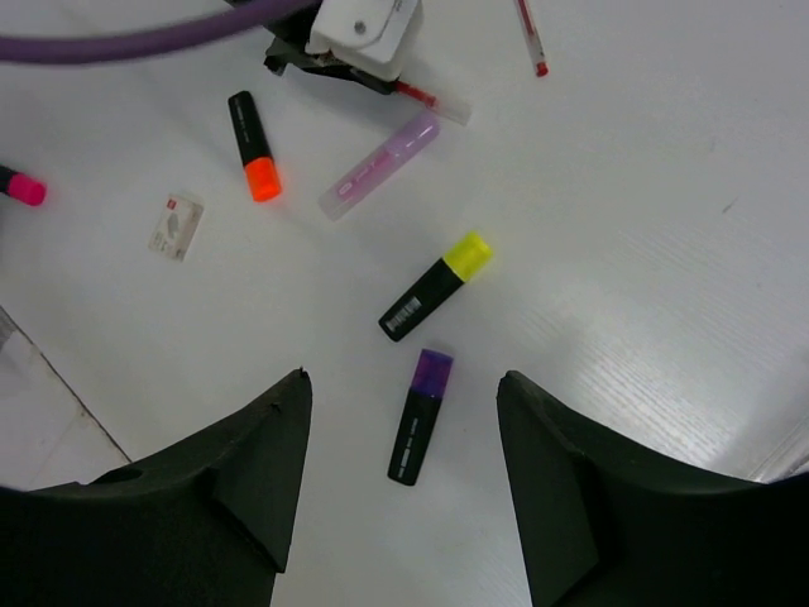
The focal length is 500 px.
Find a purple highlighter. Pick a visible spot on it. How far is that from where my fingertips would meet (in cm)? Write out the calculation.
Where the fingertips would meet: at (404, 382), depth ≈ 14.9 cm
Purple highlighter: at (420, 132), depth ≈ 40.0 cm
Ahead = object depth − fingertip depth = 40.0 − 14.9 = 25.1 cm
Right of the fingertips ≈ 0.8 cm
Down from the fingertips ≈ -16.5 cm
Distance = √(ahead² + right² + down²) = √(25.1² + 0.8² + (-16.5)²) = 30.0 cm
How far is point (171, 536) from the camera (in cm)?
6.1
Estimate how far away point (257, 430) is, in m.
0.097
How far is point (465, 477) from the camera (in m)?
0.380
